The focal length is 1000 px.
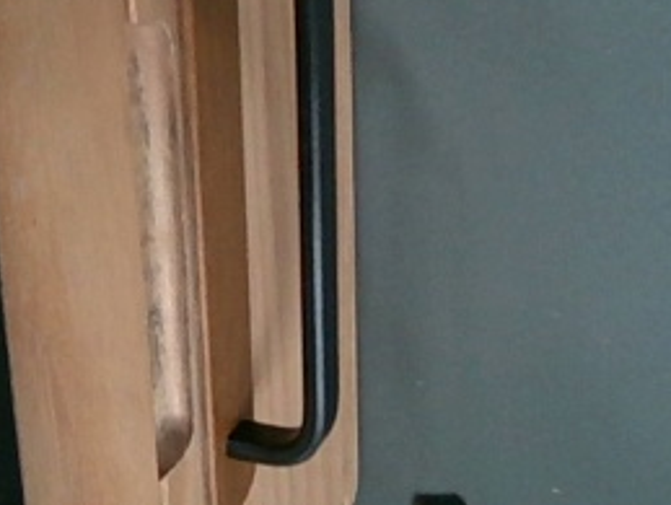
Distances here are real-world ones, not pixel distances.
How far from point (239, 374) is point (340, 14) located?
0.504 ft

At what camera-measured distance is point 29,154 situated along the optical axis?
0.203 meters

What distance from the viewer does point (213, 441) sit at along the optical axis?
0.974 ft

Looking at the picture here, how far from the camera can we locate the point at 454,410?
436 millimetres

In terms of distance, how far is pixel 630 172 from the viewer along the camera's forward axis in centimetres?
38.0

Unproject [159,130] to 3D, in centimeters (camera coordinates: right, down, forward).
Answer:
(-4.6, -3.2, 25.5)

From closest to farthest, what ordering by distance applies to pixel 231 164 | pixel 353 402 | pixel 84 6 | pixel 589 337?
pixel 84 6 → pixel 231 164 → pixel 589 337 → pixel 353 402

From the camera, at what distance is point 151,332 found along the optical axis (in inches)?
10.33

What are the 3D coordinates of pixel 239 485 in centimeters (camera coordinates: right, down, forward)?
(-3.1, 7.2, 31.7)

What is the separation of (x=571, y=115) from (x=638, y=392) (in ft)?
0.360

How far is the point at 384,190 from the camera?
414mm

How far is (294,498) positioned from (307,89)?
0.173 m

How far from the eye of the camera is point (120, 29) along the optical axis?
9.18 inches

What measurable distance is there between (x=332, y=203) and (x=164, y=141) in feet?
0.162

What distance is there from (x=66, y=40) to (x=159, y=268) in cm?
7.3

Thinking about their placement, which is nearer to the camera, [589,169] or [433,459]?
[589,169]

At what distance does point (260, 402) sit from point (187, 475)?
0.042m

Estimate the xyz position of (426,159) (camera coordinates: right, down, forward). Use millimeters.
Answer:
(34, -37, 404)

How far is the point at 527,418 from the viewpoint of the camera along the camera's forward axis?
1.396ft

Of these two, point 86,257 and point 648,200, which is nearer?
point 86,257

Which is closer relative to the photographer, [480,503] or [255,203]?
[255,203]

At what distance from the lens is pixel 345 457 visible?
0.435 m

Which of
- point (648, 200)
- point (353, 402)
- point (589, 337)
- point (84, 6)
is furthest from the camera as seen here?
point (353, 402)
